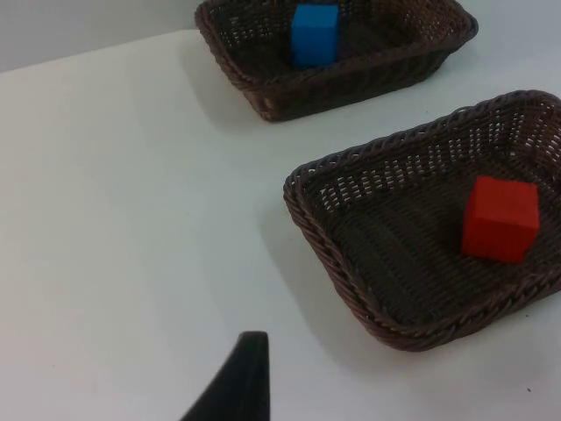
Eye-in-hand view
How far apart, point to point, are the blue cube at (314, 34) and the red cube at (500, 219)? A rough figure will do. From the blue cube at (314, 34) to the red cube at (500, 219) it is 31 centimetres.
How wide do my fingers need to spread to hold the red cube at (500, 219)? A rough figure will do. The real-world width of the red cube at (500, 219) is close to 6 centimetres.
